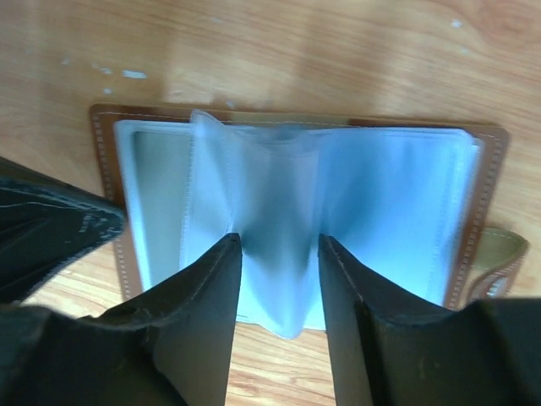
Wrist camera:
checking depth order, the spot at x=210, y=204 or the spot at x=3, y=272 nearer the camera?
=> spot at x=3, y=272
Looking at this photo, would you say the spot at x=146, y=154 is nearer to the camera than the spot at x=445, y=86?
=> no
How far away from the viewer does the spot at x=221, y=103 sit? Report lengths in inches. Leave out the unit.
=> 5.5
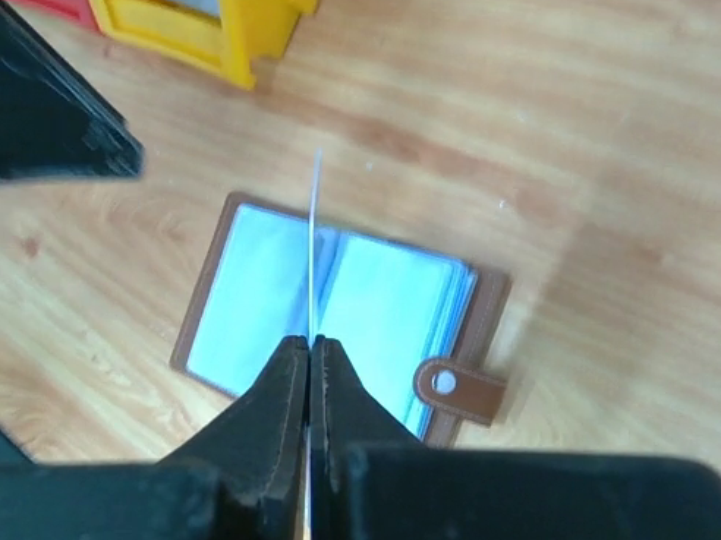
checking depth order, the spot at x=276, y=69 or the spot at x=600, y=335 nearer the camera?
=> spot at x=600, y=335
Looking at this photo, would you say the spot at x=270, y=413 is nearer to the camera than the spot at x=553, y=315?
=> yes
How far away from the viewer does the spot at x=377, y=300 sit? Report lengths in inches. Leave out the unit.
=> 11.4
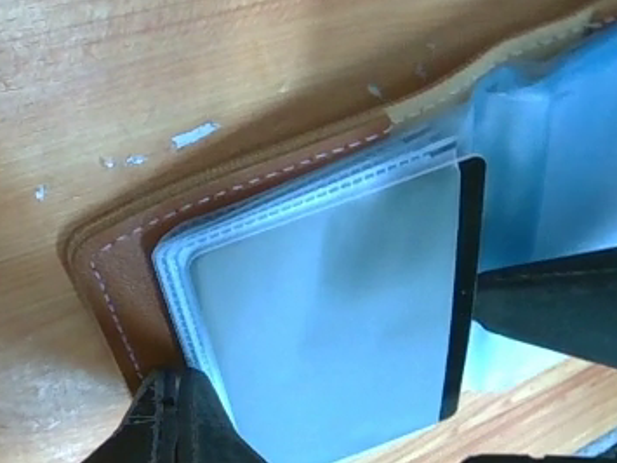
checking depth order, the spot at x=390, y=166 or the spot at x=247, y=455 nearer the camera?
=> spot at x=247, y=455
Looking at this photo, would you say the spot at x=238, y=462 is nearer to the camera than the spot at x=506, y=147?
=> yes
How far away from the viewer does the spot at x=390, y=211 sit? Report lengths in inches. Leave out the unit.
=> 5.6
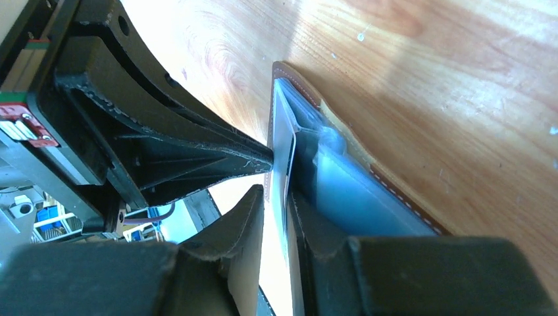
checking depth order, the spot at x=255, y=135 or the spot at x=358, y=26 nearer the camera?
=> spot at x=358, y=26
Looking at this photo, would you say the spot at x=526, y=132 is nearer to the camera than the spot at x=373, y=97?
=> yes
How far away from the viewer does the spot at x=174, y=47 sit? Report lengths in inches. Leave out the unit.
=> 12.9
